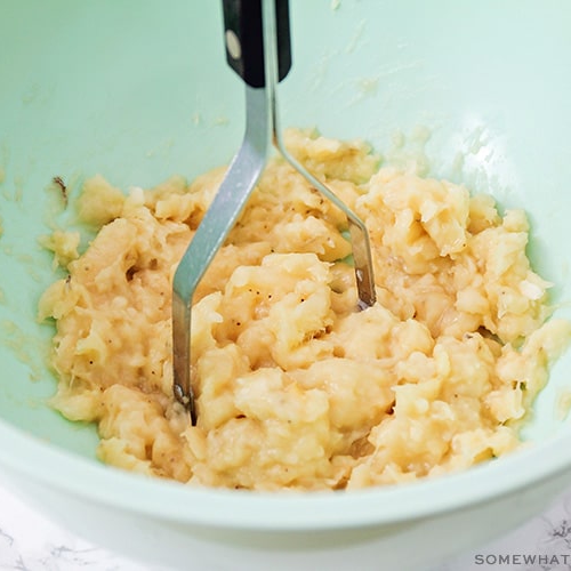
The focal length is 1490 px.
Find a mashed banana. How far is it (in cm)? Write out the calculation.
Location: (304, 328)
Opposite edges: (39, 314), (569, 328)
Apparent span = √((569 − 39)² + (328 − 314)²) = 530 px
True span ≈ 16.5 cm
Depth = focal length × true span ÷ apparent span = 1490 × 16.5 ÷ 530 = 46.4 cm
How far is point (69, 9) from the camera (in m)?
0.479
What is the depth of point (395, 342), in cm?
46.4
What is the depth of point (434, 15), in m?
0.496
